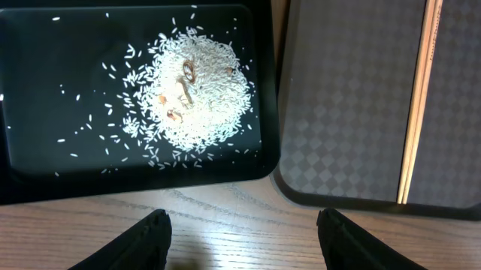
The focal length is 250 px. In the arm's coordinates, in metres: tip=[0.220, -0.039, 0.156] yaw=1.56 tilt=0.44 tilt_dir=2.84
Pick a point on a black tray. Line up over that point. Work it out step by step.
Black tray: pixel (43, 115)
Where the gripper would land: (219, 162)
Error right in the picture ≈ -0.176 m
Error up in the picture ≈ 0.046 m
Picture right, in the arm's axes = (cos(yaw), sin(yaw)) = (cos(1.56), sin(1.56)) = (0.011, 1.000)
Picture up, in the arm's axes = (-sin(yaw), cos(yaw)) = (-1.000, 0.011)
Move = error right × picture right + error up × picture up = -0.176 × (0.011, 1.000) + 0.046 × (-1.000, 0.011) = (-0.048, -0.175) m
New position = tip + move = (0.220, -0.039) + (-0.048, -0.175) = (0.172, -0.214) m
Length of the move = √((-0.048)² + (-0.175)²) = 0.181 m
Lined up before the move (within 0.02 m)? 0.181 ≥ 0.02, so no
